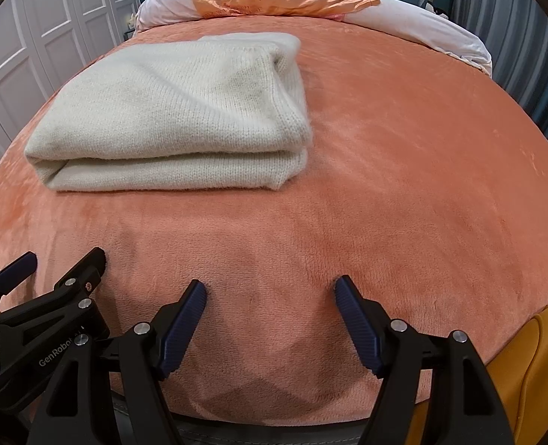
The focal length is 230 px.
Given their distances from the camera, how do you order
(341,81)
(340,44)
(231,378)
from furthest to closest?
(340,44) > (341,81) > (231,378)

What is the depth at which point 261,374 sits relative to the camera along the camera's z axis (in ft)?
0.31

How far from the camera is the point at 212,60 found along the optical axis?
0.478 ft

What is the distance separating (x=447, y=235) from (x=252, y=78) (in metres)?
0.17

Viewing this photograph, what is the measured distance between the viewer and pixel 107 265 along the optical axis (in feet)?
0.39

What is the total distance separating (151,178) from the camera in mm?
133

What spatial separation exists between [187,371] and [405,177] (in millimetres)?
192

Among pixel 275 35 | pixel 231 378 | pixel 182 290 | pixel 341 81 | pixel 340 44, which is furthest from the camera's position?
pixel 340 44

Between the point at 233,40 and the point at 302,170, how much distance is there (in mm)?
143

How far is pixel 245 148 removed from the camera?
12.1 cm

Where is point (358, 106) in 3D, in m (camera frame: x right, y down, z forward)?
(0.089, -0.121, 0.208)

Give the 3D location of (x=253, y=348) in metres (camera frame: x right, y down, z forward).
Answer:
(-0.010, 0.062, 0.100)

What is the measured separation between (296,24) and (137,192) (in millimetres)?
678

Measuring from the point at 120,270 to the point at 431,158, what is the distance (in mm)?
260

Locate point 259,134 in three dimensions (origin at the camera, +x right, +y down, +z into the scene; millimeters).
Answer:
(-8, -47, 117)

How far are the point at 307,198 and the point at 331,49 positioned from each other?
36.9cm

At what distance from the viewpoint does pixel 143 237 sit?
0.13 metres

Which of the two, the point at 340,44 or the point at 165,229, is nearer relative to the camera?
the point at 165,229

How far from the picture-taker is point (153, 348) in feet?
0.21

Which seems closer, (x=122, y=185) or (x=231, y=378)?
(x=231, y=378)

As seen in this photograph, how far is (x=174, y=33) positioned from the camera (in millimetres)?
493

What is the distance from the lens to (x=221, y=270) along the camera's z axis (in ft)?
0.39

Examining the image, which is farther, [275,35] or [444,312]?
[275,35]
